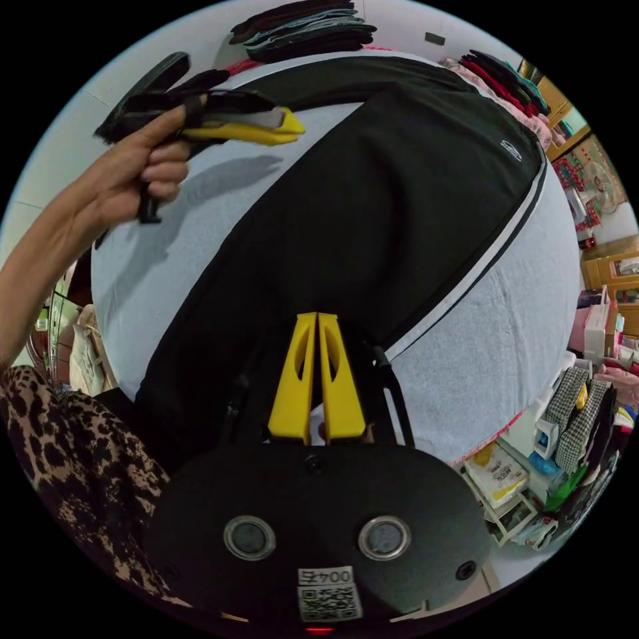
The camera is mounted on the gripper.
Input: What depth would a depth sensor at the camera report for pixel (366, 251), in centimeters? Return JSON.
Output: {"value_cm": 15.7}
Input: Tell me which of pixel (182, 196) and pixel (390, 162) is more distant from the lens. Return JSON.
Output: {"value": "pixel (182, 196)"}
Input: Between pixel (206, 327) and pixel (437, 204), how far is it, in centimeters? Return JSON.
Output: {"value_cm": 27.6}
Input: What's the camera depth reading for pixel (291, 273), in centimeters? Return JSON.
Output: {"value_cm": 16.4}
Input: Are the camera and pixel (243, 223) separated by more than 30 centimetres? Return JSON.
Output: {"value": false}
